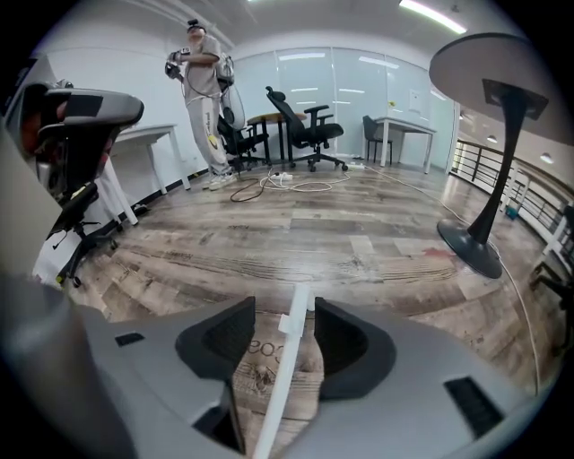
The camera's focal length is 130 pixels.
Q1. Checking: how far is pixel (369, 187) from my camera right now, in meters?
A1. 0.88 m.

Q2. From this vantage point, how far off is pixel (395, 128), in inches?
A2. 66 in.

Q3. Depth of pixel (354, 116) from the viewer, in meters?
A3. 1.99 m.

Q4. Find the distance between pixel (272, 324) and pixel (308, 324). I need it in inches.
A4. 3 in.

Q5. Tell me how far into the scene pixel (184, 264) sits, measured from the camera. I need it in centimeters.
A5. 40 cm.

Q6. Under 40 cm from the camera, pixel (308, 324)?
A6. Yes.

